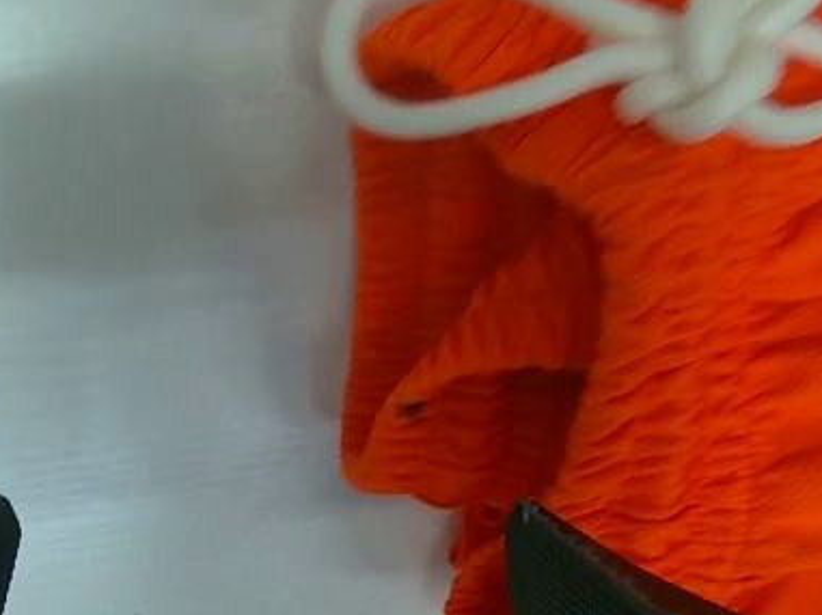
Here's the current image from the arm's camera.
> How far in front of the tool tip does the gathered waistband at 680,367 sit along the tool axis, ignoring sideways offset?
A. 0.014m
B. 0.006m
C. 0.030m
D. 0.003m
C. 0.030m
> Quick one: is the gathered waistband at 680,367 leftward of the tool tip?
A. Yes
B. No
B. No
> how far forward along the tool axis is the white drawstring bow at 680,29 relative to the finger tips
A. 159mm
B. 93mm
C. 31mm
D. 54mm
D. 54mm
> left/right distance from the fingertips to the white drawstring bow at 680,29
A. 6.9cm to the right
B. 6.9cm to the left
A. 6.9cm to the right
